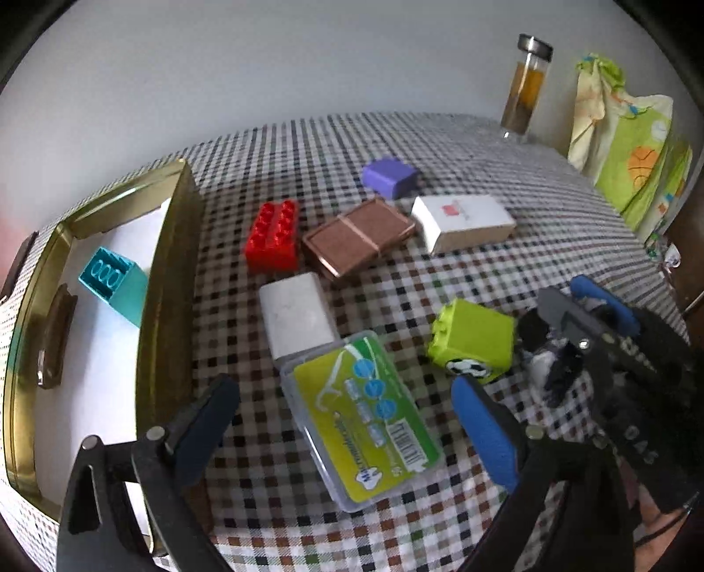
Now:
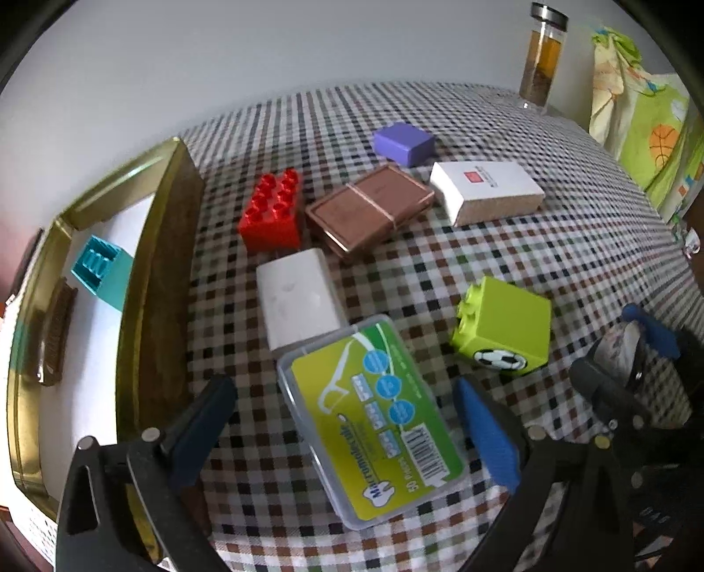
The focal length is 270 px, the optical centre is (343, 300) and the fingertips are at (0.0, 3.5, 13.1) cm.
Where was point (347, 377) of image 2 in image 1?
[340, 380]
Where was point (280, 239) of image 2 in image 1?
[280, 263]
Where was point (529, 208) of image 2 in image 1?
[501, 237]
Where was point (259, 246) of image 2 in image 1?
[261, 269]
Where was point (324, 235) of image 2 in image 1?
[317, 261]
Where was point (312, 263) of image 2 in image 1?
[308, 285]
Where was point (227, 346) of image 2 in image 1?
[230, 356]
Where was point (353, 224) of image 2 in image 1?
[343, 252]
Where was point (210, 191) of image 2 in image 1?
[211, 213]
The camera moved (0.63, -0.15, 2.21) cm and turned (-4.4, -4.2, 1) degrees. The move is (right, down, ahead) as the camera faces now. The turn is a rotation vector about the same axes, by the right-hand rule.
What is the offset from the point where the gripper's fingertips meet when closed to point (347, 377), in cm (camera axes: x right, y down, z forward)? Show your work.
Same point in image 1: (340, 380)
Lens distortion: too large to triangulate
Depth ≈ 9.7 cm
Right of the camera = (x - centre x) · depth / focal length = (347 - 343) · 9.7 / 270 = 0.1 cm
Down from the camera = (y - centre y) · depth / focal length = (377 - 300) · 9.7 / 270 = 2.8 cm
Offset = (right, down, depth) - fingertips = (0.1, 2.8, 9.7) - (0.0, 3.5, 13.1) = (0.1, -0.7, -3.4) cm
If I closed now, would that point be between the fingertips? maybe
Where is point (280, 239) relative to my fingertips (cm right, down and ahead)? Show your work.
Same point in image 1: (280, 263)
Lens distortion: small
Corrected for the turn = (280, 263) rotated by (4.4, 4.2, -1) degrees = (299, 243)
Disparity in x = 299 - 280 = 19 px
Pixels from centre = 299 - 343 = -44 px
Depth = (focal length · move right - pixels from centre · move ahead) / disparity = (270 · 0.63 - (-44) · 2.21) / 19 = (170.1 - (-97.24)) / 19 = 267.34 / 19 = 14.1 cm
Right of the camera ≈ -3.4 cm
Down from the camera ≈ -3.3 cm
Offset = (right, down, depth) - fingertips = (-3.4, -3.3, 14.1) - (0.0, 3.5, 13.1) = (-3.4, -6.8, 1.0) cm
If I closed now, would that point be between the fingertips? no
